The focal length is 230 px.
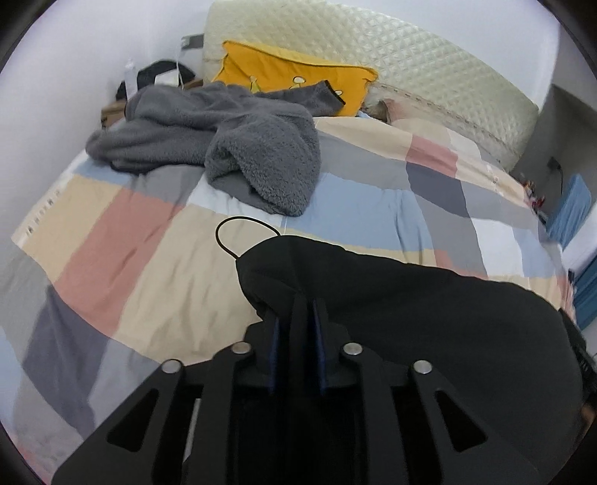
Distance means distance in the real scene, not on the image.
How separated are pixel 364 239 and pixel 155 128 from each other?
0.49m

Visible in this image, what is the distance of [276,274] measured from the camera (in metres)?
0.14

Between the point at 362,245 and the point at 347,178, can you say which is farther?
the point at 347,178

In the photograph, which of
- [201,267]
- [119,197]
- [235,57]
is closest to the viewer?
[201,267]

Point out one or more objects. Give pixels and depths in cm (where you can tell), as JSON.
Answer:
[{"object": "crumpled grey fleece garment", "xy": [231, 142], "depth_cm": 32.3}, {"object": "checked quilt", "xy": [149, 269], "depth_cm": 25.8}, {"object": "black garment", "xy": [410, 317]}, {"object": "yellow pillow", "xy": [284, 71], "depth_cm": 68.9}]

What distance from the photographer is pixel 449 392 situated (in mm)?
49

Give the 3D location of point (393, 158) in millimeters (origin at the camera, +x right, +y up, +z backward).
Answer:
(252, 226, -527)

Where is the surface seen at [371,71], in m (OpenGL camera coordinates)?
(0.291, 0.674, -0.661)

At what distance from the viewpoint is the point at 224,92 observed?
52.3 cm

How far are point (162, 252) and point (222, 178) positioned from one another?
160 millimetres

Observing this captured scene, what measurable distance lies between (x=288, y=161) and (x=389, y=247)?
0.21 metres

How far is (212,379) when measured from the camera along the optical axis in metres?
0.06

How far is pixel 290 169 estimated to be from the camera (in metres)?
0.35

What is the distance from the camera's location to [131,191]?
34.6 cm

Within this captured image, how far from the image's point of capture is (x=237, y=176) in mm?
358

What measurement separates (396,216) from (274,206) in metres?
0.22

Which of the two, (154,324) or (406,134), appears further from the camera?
(406,134)

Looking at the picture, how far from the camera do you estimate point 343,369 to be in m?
0.07
